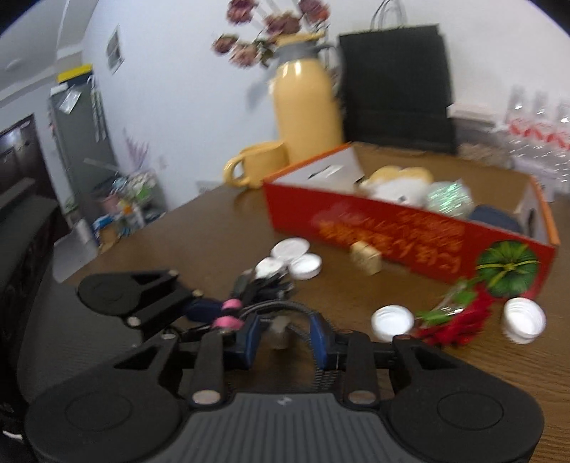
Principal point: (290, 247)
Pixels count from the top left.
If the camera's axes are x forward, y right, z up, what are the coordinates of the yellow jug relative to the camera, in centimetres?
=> [46.6, 4.2, 28.9]
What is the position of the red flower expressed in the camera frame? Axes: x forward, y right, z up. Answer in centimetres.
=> [14.4, 11.6, -4.3]
